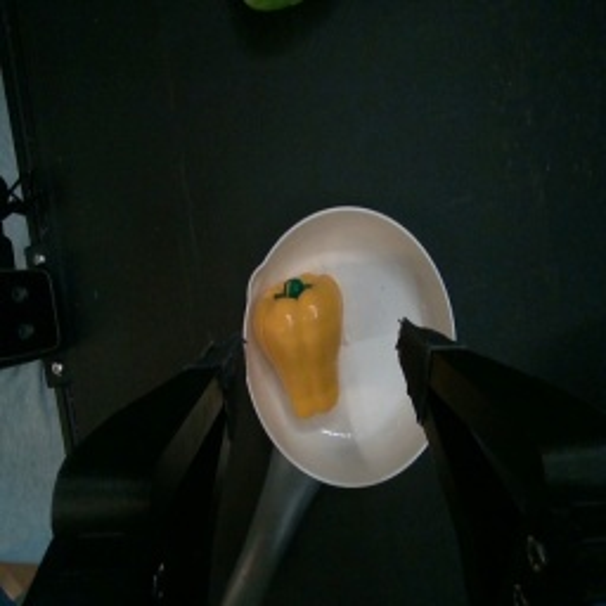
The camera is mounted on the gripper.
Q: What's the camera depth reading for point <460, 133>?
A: ~22.8 centimeters
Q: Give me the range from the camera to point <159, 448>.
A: ~7.1 centimeters
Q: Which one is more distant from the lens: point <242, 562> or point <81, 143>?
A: point <81, 143>
